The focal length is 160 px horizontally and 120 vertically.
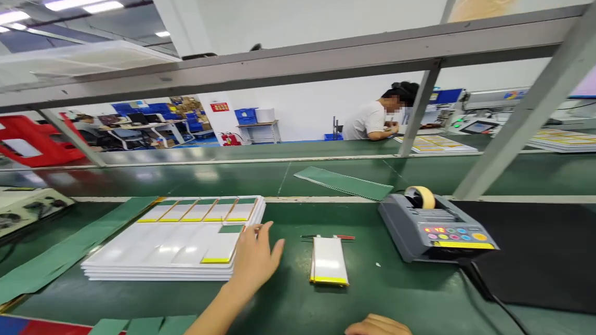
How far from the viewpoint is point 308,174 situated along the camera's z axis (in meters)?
0.784

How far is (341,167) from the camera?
101.8cm

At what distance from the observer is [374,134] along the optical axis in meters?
1.264

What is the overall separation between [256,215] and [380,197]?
17.51 inches

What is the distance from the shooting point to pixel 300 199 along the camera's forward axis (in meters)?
0.609

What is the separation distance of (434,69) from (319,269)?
974 millimetres

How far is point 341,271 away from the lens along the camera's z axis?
0.319 metres

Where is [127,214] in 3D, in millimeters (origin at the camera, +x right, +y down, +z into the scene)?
(-641, 235, 585)

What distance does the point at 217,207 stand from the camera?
1.702 feet

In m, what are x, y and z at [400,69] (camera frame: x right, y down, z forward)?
(0.364, -0.459, 0.607)

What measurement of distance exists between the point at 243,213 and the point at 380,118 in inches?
52.72

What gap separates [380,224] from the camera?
0.464 meters

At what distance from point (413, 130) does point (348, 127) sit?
73.3 centimetres

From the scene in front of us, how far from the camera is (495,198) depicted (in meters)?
0.544

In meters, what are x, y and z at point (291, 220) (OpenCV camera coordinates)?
(-0.021, 0.223, 0.508)

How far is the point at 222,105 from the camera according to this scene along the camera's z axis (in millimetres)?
3171
